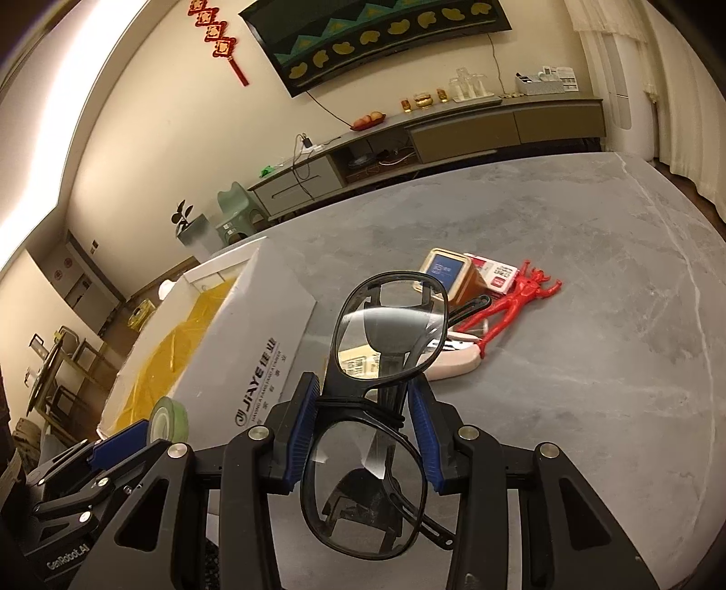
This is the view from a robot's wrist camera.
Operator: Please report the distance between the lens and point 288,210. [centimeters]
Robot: I'd say 178.9 centimeters.
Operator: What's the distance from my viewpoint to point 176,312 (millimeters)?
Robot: It's roughly 392 millimeters from the lens.
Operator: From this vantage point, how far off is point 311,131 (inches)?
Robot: Point 311,131 sits about 63.8 inches away.
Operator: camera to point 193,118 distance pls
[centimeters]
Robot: It's roughly 156.3 centimeters from the lens.
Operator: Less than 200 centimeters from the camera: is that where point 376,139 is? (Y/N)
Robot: Y
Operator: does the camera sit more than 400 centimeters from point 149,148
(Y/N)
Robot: N
